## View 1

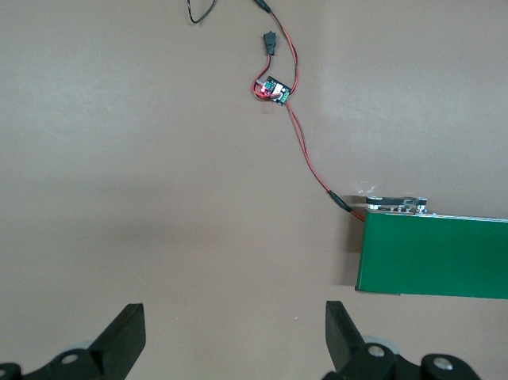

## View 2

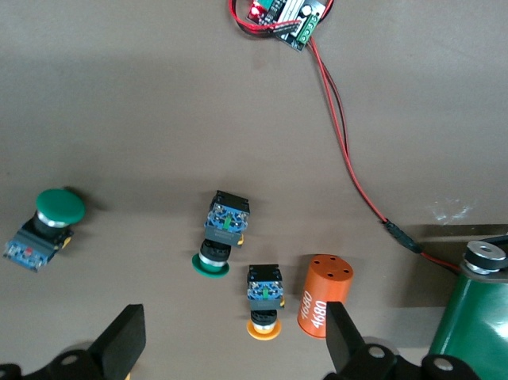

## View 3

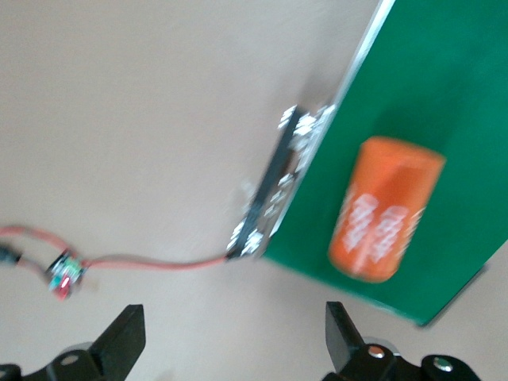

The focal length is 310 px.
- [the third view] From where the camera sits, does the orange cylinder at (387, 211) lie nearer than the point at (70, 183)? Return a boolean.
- True
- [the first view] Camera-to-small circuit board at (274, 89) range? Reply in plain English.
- The z-distance from the camera to the small circuit board at (274, 89) is 56.0 centimeters.
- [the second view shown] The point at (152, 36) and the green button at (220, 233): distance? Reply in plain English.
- Taking depth into account, the point at (152, 36) and the green button at (220, 233) are 17.1 centimeters apart.
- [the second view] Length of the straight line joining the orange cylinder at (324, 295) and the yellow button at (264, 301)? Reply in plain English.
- A straight line from the orange cylinder at (324, 295) to the yellow button at (264, 301) would be 6.3 centimeters long.
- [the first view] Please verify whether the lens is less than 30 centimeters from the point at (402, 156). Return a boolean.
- False
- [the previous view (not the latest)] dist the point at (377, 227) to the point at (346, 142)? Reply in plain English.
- Straight-line distance, the point at (377, 227) to the point at (346, 142): 10.4 centimeters.
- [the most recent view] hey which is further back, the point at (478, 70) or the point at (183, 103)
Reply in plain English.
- Between the point at (183, 103) and the point at (478, 70), the one that lies farther from the camera is the point at (183, 103).
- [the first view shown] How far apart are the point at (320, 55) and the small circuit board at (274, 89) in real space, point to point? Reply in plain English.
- A string stretched from the point at (320, 55) to the small circuit board at (274, 89) would measure 10.6 centimeters.
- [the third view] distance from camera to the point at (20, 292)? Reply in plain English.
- Relative to the camera, the point at (20, 292) sits at a depth of 42.2 centimeters.
